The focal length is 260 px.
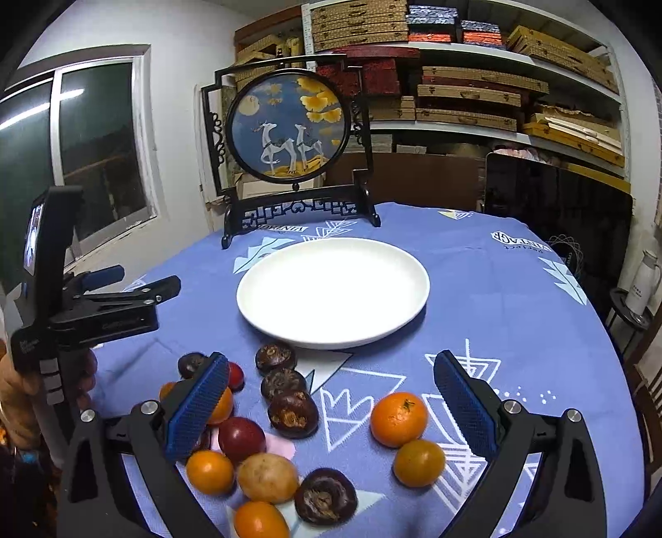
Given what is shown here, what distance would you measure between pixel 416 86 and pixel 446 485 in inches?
57.38

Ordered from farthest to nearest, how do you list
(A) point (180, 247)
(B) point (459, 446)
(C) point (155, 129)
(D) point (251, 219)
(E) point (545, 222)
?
(A) point (180, 247) → (C) point (155, 129) → (E) point (545, 222) → (D) point (251, 219) → (B) point (459, 446)

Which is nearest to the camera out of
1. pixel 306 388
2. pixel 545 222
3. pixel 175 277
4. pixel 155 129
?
pixel 175 277

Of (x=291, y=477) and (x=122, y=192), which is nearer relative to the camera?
(x=291, y=477)

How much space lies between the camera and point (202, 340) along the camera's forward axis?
29.0 cm

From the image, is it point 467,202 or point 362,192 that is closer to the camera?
point 362,192

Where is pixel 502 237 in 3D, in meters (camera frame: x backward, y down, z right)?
(-0.464, -0.096, 0.372)

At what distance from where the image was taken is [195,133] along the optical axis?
3.934 feet

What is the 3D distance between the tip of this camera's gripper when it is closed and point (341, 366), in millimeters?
130

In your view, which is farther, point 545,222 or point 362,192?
point 545,222

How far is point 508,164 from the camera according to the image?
2.834 ft

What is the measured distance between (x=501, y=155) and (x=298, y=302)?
113.6cm

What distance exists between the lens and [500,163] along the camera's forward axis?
0.88m

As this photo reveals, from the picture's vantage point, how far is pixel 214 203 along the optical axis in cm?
147.7

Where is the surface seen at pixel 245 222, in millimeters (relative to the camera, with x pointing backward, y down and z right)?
(-625, -153, -228)

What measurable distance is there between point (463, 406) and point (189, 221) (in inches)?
63.94

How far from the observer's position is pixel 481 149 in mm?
1008

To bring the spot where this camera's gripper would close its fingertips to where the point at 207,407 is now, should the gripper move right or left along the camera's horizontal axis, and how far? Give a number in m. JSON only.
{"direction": "left", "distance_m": 0.052}

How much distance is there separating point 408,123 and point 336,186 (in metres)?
0.79

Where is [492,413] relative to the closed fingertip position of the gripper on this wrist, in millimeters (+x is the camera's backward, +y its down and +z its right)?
(67, 6, 51)

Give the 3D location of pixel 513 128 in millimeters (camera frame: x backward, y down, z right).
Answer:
(-826, -741, 872)

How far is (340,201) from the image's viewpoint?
640mm

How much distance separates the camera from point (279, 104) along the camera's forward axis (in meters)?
0.49

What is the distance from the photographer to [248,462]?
135 millimetres

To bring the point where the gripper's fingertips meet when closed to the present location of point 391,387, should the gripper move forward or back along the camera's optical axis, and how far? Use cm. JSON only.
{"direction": "forward", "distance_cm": 8.9}

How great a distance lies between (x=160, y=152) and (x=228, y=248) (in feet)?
3.50

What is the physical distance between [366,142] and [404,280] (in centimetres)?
40.9
